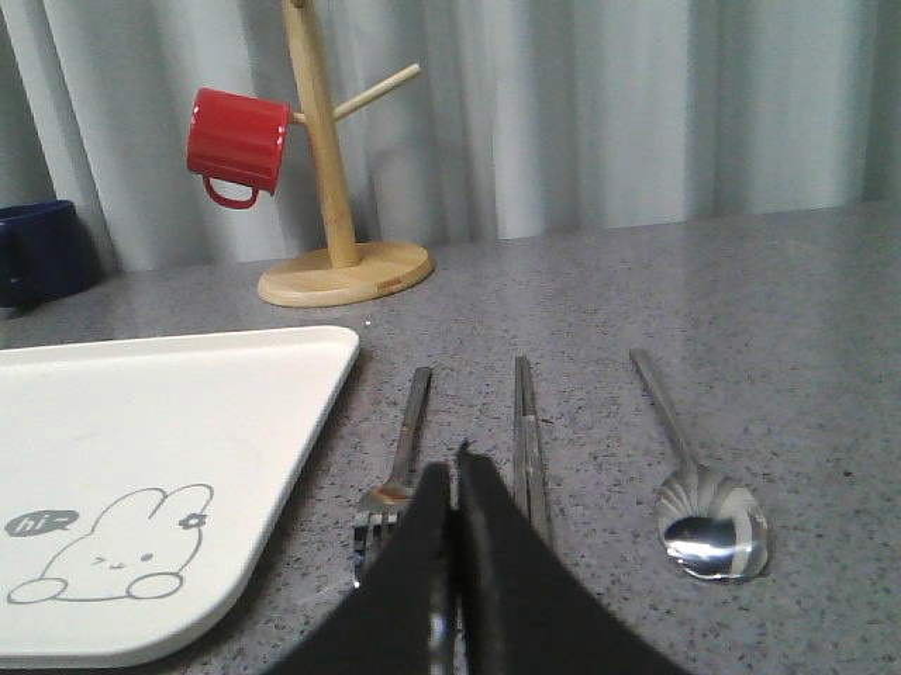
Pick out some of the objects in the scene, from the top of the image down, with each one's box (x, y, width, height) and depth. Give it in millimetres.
1. wooden mug rack: [258, 0, 176, 307]; 576 mm
2. red mug: [187, 87, 103, 123]; 506 mm
3. dark blue mug: [0, 200, 103, 108]; 622 mm
4. white tray: [0, 326, 359, 342]; 323 mm
5. silver spoon: [629, 349, 140, 232]; 251 mm
6. silver fork: [353, 367, 79, 221]; 260 mm

